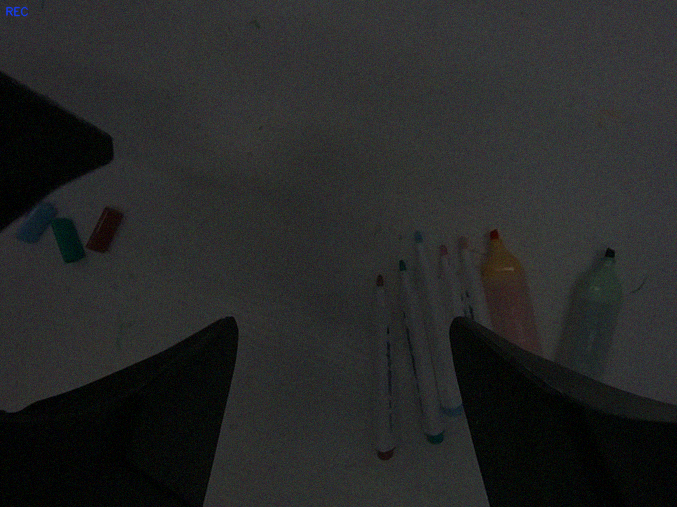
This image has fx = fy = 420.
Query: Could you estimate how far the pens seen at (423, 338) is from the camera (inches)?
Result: 9.8 inches
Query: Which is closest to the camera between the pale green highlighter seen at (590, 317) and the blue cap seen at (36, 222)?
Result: the pale green highlighter
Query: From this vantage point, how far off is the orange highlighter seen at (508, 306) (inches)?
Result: 9.4 inches
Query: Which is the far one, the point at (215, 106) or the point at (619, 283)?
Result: the point at (215, 106)
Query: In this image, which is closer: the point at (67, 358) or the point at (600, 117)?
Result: the point at (600, 117)
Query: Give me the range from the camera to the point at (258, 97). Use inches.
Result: 10.7 inches
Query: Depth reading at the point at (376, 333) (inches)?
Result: 10.1 inches
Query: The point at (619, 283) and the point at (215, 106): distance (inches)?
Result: 10.7 inches
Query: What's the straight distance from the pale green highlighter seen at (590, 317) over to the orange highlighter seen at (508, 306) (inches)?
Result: 1.8 inches
